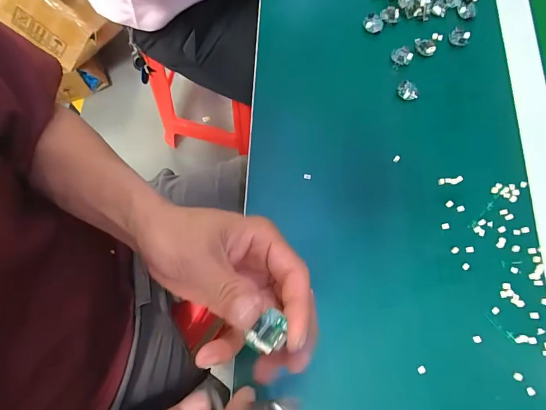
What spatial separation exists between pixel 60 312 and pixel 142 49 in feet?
1.739

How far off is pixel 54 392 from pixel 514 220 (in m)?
0.479

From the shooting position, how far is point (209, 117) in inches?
46.32

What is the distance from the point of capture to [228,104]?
3.823 feet

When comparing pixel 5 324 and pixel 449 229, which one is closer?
pixel 5 324

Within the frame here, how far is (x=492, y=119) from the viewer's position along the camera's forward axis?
14.48 inches

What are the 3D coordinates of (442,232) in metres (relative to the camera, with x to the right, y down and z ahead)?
(0.173, 0.028, 0.340)

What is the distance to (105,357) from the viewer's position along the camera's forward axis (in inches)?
14.63

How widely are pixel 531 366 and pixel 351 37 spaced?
39.2cm

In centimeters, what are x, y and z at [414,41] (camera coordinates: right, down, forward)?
(16.9, -19.6, 39.9)

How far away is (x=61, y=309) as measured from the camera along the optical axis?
0.307 meters

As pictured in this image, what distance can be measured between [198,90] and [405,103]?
0.926m

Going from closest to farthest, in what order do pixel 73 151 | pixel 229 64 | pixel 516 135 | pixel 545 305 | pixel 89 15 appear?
pixel 73 151
pixel 545 305
pixel 516 135
pixel 229 64
pixel 89 15

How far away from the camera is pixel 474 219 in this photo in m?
0.343

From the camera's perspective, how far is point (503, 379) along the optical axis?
11.96 inches

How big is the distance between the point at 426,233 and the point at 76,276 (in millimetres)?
348

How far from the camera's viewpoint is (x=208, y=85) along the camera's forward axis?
65.3cm

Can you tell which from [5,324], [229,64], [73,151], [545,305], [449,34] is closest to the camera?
[5,324]

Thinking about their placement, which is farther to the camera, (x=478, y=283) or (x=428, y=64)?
(x=428, y=64)

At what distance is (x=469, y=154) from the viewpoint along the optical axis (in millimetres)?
360

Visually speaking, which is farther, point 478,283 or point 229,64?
point 229,64

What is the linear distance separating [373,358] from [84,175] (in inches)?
11.96

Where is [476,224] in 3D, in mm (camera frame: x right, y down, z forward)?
(208, 20, 342)
